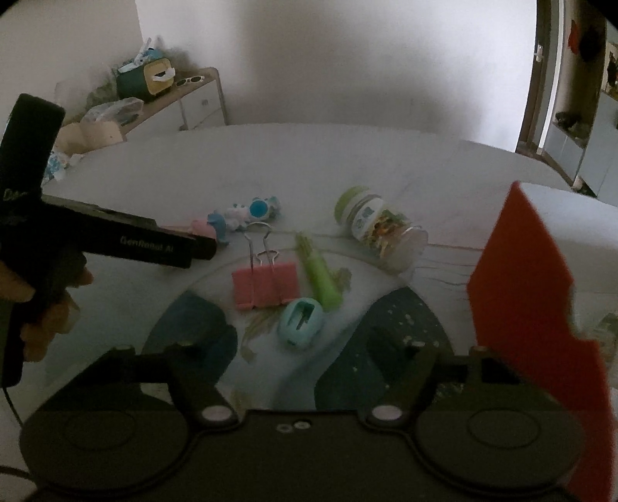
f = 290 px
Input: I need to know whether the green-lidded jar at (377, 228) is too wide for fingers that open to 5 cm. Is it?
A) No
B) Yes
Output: A) No
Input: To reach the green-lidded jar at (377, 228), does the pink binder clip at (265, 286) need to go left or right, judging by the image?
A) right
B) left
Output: A) right
